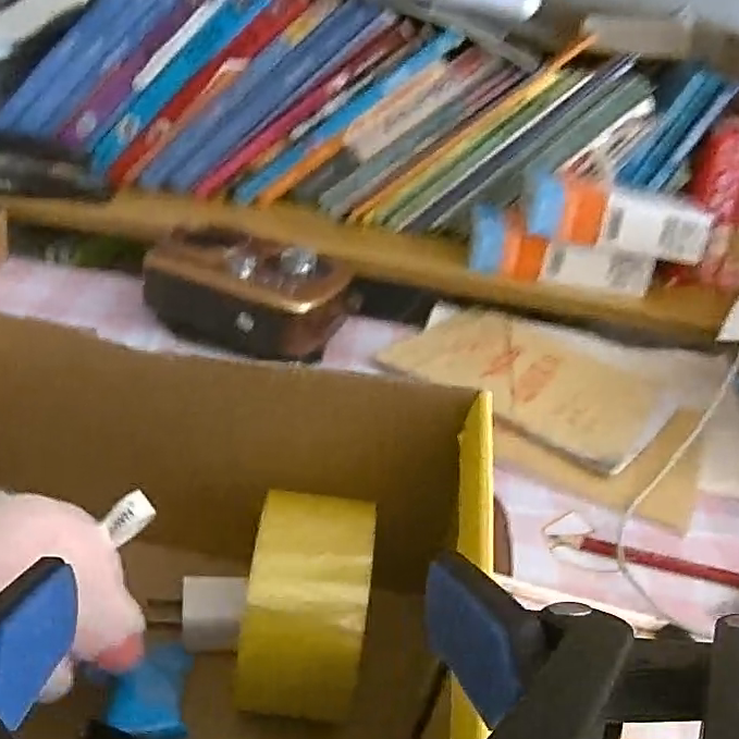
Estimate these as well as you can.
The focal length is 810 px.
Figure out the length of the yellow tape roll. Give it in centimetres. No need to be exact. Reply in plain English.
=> In the real world, the longest dimension of the yellow tape roll is about 8 centimetres.
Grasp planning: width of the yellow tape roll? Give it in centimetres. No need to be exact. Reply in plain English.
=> For the yellow tape roll, the width is 4 centimetres.
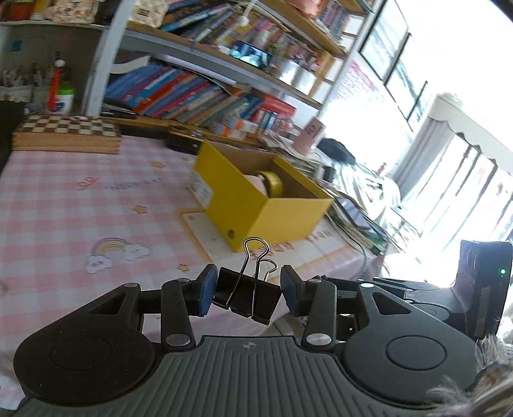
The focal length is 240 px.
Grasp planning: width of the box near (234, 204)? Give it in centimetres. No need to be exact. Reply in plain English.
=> For the box near (234, 204), the width is 30 centimetres.
